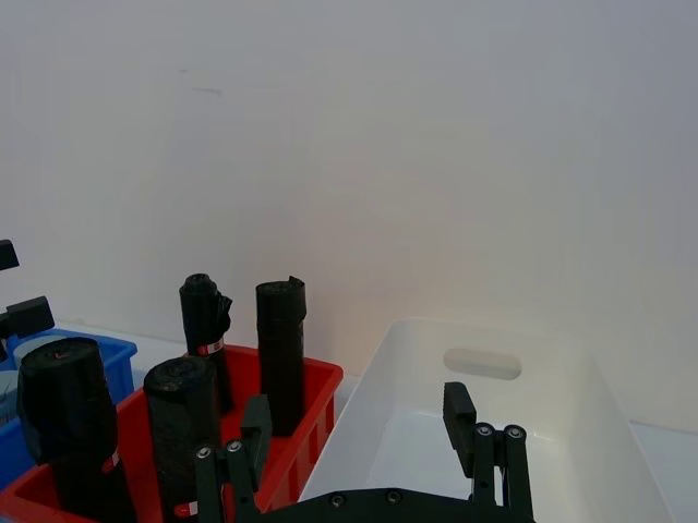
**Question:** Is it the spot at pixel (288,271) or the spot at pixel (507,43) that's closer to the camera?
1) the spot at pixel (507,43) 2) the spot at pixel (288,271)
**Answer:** 1

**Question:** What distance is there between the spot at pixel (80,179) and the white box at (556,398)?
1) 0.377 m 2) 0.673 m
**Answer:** 2

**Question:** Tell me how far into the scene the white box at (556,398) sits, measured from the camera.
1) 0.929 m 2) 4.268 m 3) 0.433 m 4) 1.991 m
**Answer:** 3

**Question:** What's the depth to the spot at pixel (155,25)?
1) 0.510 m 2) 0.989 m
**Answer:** 1

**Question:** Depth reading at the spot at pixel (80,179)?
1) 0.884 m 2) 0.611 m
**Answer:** 2

